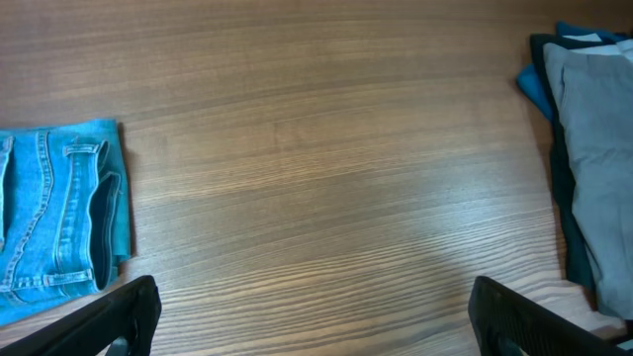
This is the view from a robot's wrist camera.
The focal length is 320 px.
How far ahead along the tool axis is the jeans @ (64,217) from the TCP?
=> 25.0 cm
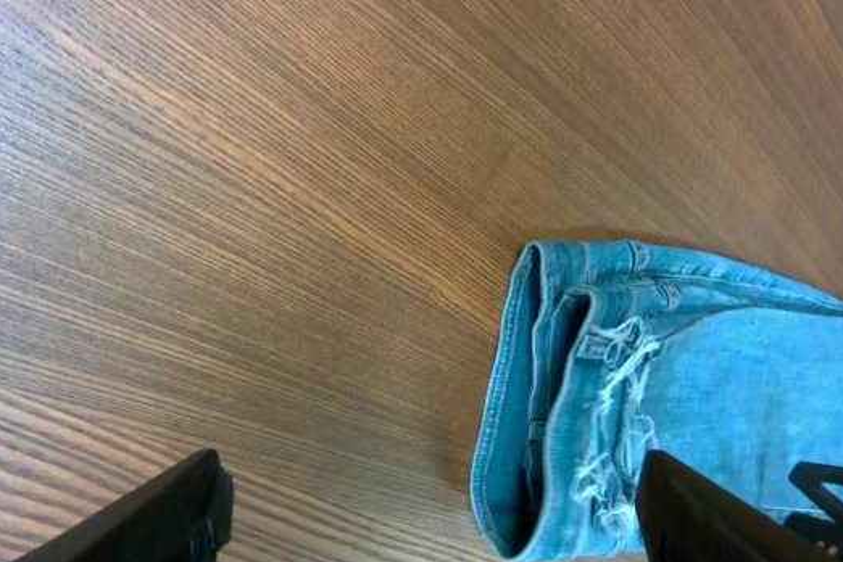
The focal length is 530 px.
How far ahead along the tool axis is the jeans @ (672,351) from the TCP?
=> 22.9 cm
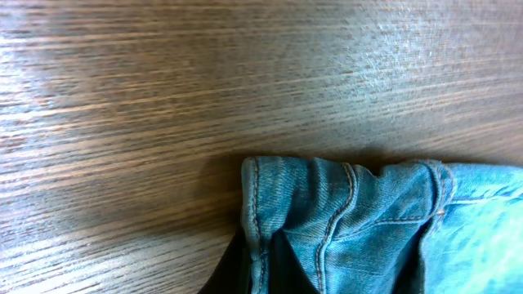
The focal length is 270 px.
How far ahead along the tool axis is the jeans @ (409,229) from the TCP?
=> 1.9 cm
